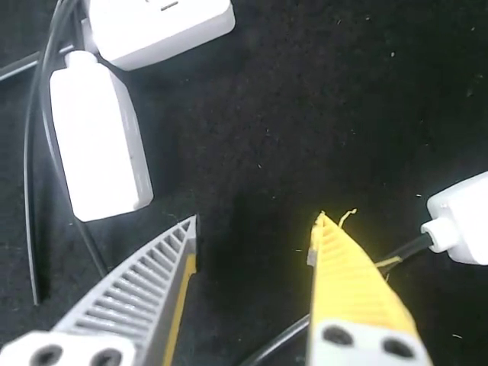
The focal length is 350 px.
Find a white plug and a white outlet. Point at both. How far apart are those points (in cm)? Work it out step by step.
White plug: pixel (95, 149), depth ≈ 11.1 cm
White outlet: pixel (157, 23), depth ≈ 11.8 cm
Offset in the image plane ≈ 4.7 cm
Depth offset = 11.8 - 11.1 = 0.7 cm
Total distance = √(offset in the image plane² + depth offset²) = √(4.7² + 0.7²) = 4.8 cm
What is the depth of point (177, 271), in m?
0.090
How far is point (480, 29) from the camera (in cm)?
14.1
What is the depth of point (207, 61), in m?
0.140
